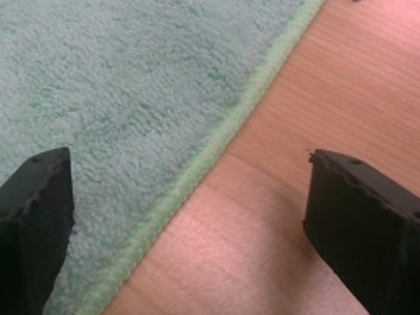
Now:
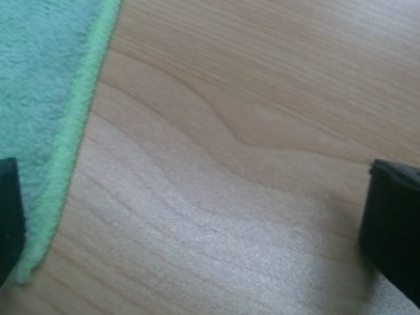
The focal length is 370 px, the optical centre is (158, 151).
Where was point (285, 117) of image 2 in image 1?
out of view
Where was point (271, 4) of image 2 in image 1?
[409, 116]
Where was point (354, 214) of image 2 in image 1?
moved
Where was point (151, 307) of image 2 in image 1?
out of view
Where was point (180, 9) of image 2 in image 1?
[311, 113]
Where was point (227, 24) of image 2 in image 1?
[364, 137]
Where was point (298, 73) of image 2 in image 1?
out of view
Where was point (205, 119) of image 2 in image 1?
hidden
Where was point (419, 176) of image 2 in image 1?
on the gripper
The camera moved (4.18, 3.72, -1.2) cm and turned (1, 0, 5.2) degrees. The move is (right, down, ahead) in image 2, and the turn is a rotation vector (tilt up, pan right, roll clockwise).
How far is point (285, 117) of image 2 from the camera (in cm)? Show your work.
Same point in image 1: out of view, so can't triangulate
Depth by eye ~ 11.5 cm
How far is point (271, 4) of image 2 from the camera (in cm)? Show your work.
Same point in image 1: (409, 116)
Lens distortion: small
With the camera's turn undone = (409, 116) rotated by (-1, 0, -5.2) degrees = (405, 100)
Shift in x = 405 - 271 = 134 px
Pixels from centre = 405 - 158 = 247 px
Depth = (focal length * move right - pixels from centre * move ahead) / shift = (370 * 4.18 - 247 * (-1.2)) / 134 = (1546.6 - (-296.4)) / 134 = 1843 / 134 = 13.8 cm
